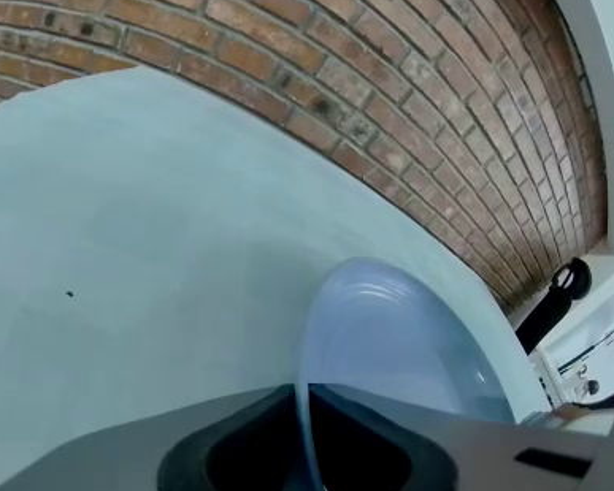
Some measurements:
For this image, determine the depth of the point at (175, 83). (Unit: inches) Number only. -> 13.1
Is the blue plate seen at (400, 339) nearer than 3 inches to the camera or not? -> No
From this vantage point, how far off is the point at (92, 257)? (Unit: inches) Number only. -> 3.8
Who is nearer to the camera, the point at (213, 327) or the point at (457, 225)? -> point at (213, 327)
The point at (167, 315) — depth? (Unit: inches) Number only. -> 4.1
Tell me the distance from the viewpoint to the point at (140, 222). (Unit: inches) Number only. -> 5.1
